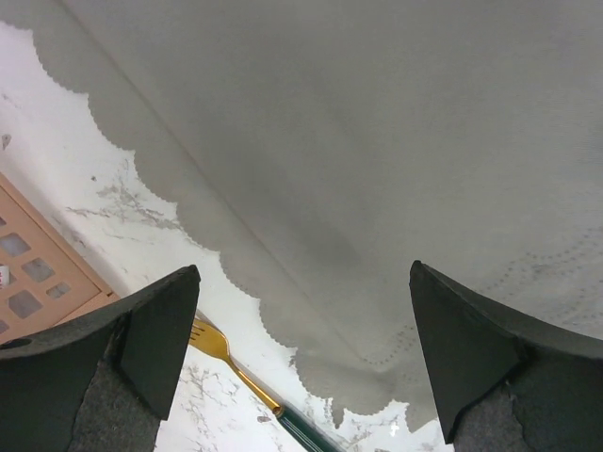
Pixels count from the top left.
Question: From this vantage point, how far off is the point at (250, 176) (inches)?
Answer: Roughly 7.8 in.

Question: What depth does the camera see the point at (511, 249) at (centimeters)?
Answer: 18.0 cm from the camera.

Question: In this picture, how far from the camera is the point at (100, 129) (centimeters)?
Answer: About 21.0 cm.

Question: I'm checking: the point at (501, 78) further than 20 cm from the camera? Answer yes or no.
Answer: No.

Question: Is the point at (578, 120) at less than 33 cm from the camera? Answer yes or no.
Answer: Yes.

